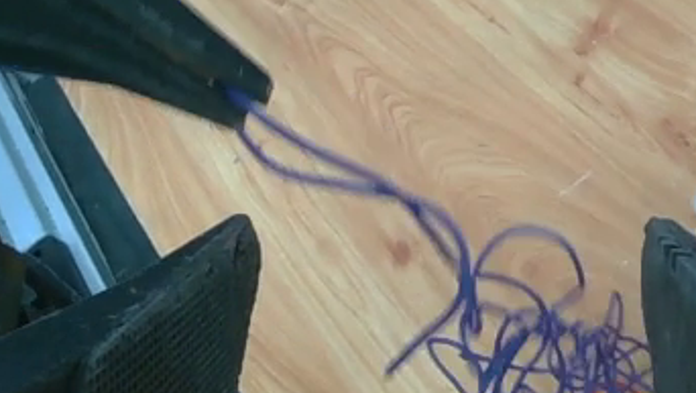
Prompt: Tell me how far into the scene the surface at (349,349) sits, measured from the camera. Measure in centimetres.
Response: 48 centimetres.

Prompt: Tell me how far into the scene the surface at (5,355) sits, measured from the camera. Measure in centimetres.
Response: 10 centimetres.

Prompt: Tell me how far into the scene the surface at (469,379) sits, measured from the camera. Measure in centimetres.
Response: 45 centimetres.

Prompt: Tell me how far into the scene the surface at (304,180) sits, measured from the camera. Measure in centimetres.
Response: 55 centimetres.

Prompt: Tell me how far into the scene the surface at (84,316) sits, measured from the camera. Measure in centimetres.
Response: 11 centimetres.

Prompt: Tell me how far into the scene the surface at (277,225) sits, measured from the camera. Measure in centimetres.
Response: 54 centimetres.

